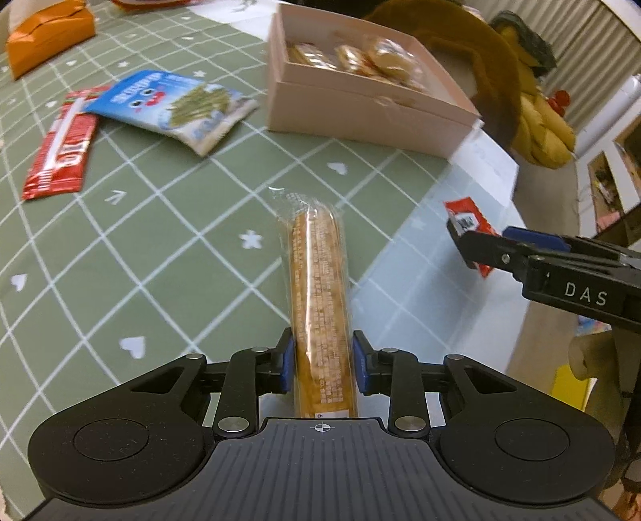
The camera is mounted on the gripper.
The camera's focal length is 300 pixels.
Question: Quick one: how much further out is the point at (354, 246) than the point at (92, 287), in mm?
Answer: around 65mm

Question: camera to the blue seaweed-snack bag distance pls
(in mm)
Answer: around 196mm

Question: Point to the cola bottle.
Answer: This image doesn't seem to have a cola bottle in it.

